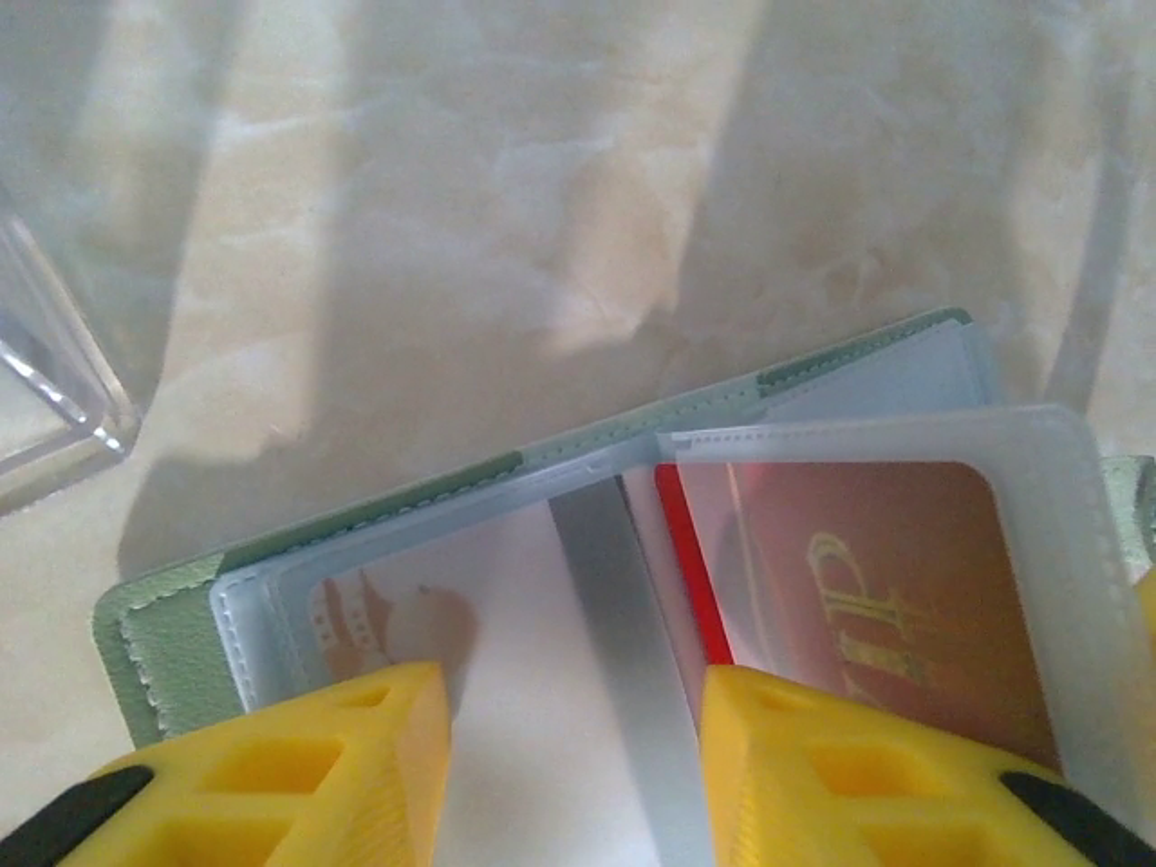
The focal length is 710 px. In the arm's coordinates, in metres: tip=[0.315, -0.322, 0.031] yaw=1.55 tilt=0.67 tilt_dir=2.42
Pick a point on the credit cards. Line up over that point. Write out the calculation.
Credit cards: pixel (885, 596)
Spot straight below the gripper: (540, 678)
Error right in the image ≈ 0.019 m
Error up in the image ≈ 0.017 m
Image right, in the arm's axes = (cos(yaw), sin(yaw)) = (cos(1.55), sin(1.55)) = (0.021, 1.000)
Image up, in the arm's axes = (-sin(yaw), cos(yaw)) = (-1.000, 0.021)
Move = error right · image right + error up · image up = 0.019 · (0.021, 1.000) + 0.017 · (-1.000, 0.021) = (-0.017, 0.019) m
New position = tip + move = (0.315, -0.322) + (-0.017, 0.019) = (0.298, -0.303) m
Distance to move = √((-0.017)² + 0.019²) = 0.025 m
Lined up to begin with (within 0.02 m)? 0.025 ≥ 0.02, so no
